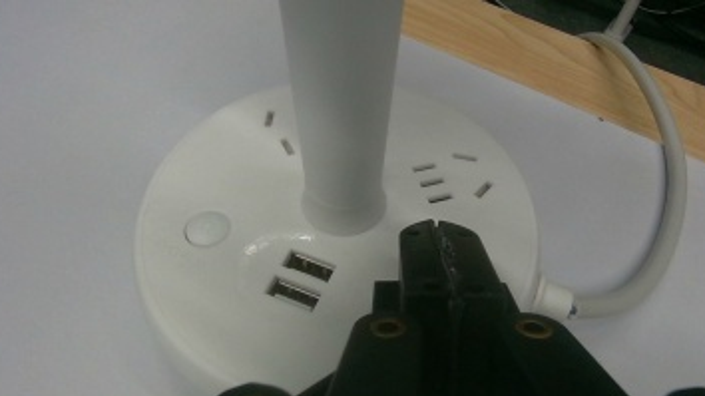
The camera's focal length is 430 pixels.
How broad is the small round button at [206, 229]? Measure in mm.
Roughly 12 millimeters.
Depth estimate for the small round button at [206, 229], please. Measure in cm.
11.8 centimeters, roughly.
